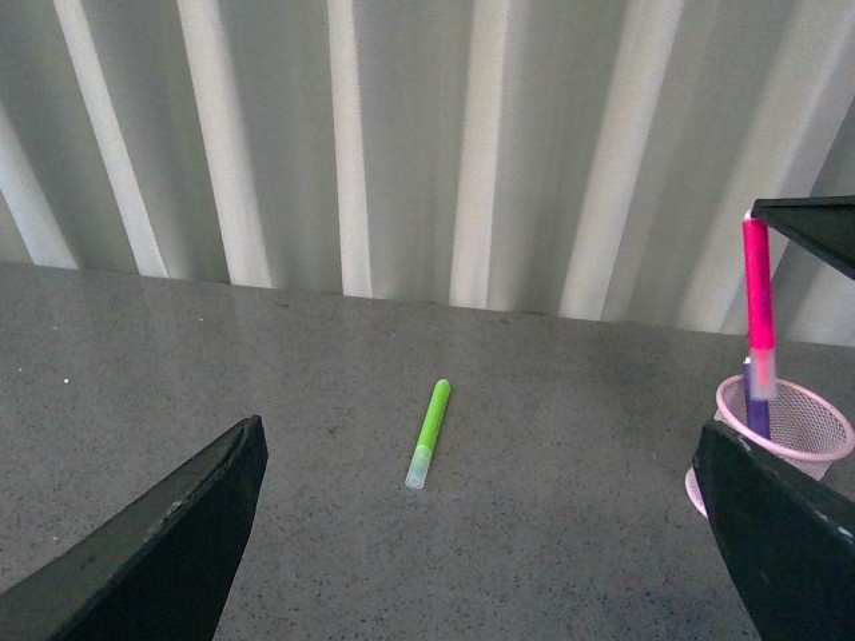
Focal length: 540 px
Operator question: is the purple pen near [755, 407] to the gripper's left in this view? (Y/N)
N
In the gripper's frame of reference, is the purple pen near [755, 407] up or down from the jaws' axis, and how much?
18.3 centimeters down
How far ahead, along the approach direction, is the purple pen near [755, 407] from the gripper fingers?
23.9 centimeters
